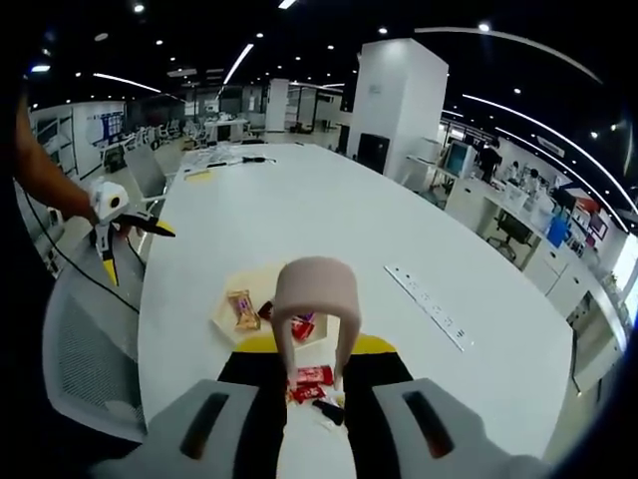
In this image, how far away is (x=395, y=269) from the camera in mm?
517

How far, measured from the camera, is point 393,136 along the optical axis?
252.0cm

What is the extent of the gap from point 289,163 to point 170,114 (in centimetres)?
702.1

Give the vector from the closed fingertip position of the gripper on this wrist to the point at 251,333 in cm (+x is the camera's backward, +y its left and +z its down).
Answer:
(-19.6, 12.1, 10.1)

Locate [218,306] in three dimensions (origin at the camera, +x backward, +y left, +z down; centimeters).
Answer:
(-33.9, 17.5, 11.6)

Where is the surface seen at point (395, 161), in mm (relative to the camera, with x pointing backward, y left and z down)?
(-2730, -1134, -1162)

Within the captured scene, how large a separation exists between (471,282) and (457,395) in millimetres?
365

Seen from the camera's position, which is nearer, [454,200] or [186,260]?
[186,260]

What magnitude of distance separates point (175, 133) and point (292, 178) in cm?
708.9

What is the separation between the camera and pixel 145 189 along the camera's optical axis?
108.8 cm

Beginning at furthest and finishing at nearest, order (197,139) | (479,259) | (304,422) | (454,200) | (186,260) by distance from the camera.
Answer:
1. (197,139)
2. (454,200)
3. (479,259)
4. (186,260)
5. (304,422)

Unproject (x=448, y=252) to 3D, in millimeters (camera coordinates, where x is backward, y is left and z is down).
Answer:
(-612, -444, 37)

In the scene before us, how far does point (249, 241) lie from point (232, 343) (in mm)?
294

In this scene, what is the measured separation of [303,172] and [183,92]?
23.737ft

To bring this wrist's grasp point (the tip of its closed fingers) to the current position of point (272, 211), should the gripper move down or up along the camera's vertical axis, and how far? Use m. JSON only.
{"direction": "up", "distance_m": 0.159}

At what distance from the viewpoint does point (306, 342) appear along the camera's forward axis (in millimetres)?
318

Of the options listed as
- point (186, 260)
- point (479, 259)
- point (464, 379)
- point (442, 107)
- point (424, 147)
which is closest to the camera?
point (464, 379)

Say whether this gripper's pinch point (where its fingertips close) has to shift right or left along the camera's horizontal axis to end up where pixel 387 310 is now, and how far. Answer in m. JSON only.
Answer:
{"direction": "right", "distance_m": 0.137}

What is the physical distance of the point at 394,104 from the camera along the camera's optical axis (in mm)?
2318

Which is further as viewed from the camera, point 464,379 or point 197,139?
point 197,139

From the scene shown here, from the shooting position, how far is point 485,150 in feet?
9.557

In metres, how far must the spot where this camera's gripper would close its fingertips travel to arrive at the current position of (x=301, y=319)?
0.237

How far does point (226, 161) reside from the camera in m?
1.128

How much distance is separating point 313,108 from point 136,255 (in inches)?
282.96

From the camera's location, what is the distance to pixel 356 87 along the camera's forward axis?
9.144 ft

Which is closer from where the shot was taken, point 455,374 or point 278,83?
point 455,374

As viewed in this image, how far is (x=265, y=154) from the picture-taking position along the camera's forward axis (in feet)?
4.540
